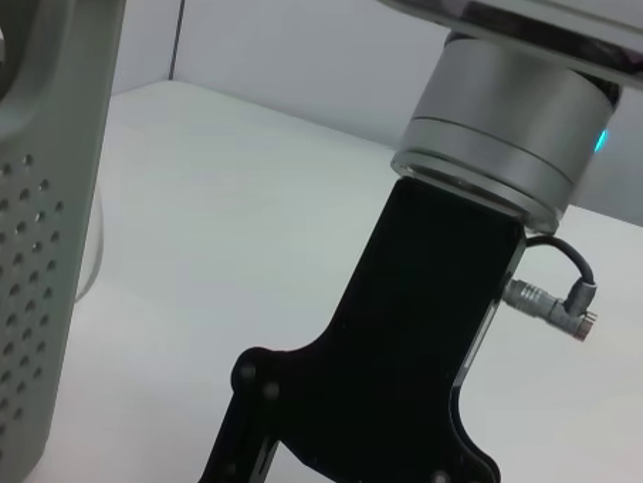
distance camera the spot at pixel (462,87)
A. 35.8 cm
B. 22.5 cm
B
Checking: how far is the spot at pixel (330,98) from my camera right now?
A. 39.1 cm
B. 82.8 cm
C. 120.5 cm
D. 56.9 cm
B
Depth-wise, how much farther is the spot at pixel (547,378) than the spot at pixel (506,148)?
A. 13.3 cm
B. 25.6 cm
B
distance the spot at pixel (364,141) and the spot at pixel (462,87)
A. 124.5 cm
B. 13.3 cm
C. 28.0 cm
D. 59.0 cm
D
Who's farther from the camera here, the spot at pixel (198,324) or the spot at pixel (118,98)?
A. the spot at pixel (118,98)
B. the spot at pixel (198,324)
A
Camera distance of the spot at pixel (364,141)?
A. 81.3 cm
B. 131.9 cm
C. 50.1 cm
D. 30.9 cm
A
